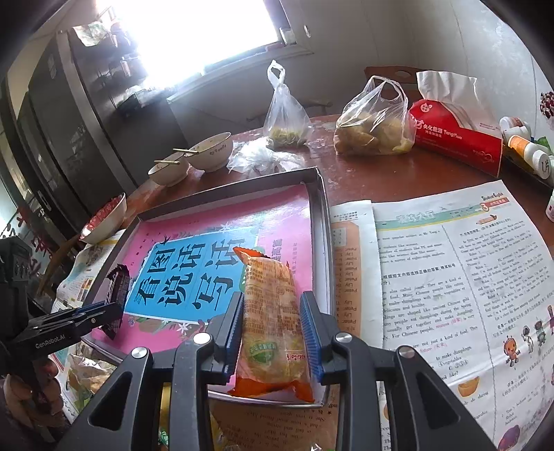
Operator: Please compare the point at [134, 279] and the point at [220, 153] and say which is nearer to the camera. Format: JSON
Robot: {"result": "point at [134, 279]"}
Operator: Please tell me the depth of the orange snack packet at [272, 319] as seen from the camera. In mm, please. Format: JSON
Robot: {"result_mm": 104}
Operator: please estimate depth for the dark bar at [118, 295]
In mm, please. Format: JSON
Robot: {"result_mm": 187}
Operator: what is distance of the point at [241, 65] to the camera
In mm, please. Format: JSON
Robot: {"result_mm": 856}
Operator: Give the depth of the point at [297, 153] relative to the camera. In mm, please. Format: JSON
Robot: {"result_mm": 371}
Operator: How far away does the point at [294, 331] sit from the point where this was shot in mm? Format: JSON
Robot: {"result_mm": 103}
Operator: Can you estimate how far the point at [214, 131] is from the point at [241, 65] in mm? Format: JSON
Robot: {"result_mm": 449}
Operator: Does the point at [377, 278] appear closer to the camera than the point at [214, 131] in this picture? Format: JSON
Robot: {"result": true}
